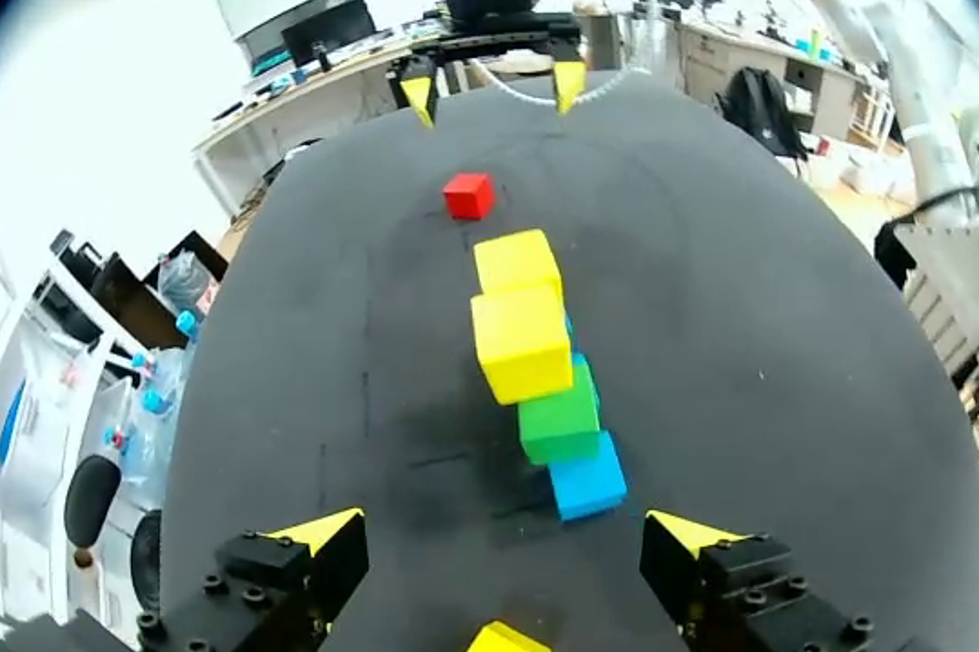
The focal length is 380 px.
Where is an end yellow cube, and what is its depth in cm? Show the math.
Location: (514, 260)
Opposite edges: (479, 279), (554, 263)
Span in pixels = √((554 - 479)² + (279 - 263)²) = 77 px
Real span ≈ 3.0 cm
Depth = focal length × real span / span in pixels = 380 × 3.0 / 77 = 14.8 cm
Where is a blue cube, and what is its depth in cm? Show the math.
Location: (587, 485)
Opposite edges: (554, 486), (620, 466)
Span in pixels = √((620 - 554)² + (486 - 466)²) = 69 px
Real span ≈ 3.0 cm
Depth = focal length × real span / span in pixels = 380 × 3.0 / 69 = 16.5 cm
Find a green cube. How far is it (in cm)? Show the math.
Location: (554, 424)
Opposite edges: (517, 413), (597, 405)
Span in pixels = √((597 - 517)² + (413 - 405)²) = 80 px
Real span ≈ 3.0 cm
Depth = focal length × real span / span in pixels = 380 × 3.0 / 80 = 14.2 cm
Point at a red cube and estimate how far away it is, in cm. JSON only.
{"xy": [471, 197], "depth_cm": 29.1}
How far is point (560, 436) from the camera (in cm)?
14.0
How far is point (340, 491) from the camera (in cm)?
20.5
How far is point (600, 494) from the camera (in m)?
0.15
